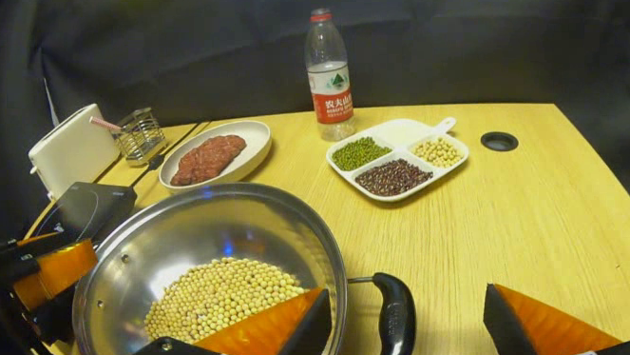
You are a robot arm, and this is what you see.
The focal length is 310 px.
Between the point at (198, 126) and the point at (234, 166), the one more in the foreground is the point at (234, 166).
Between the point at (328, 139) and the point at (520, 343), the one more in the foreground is the point at (520, 343).
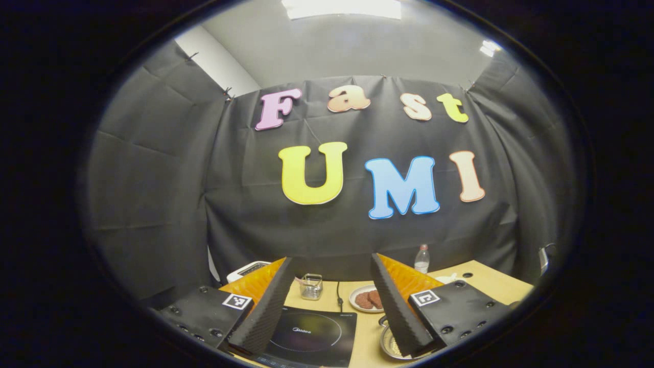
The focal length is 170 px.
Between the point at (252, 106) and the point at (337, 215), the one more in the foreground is the point at (337, 215).
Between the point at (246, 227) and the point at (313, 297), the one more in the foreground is the point at (313, 297).
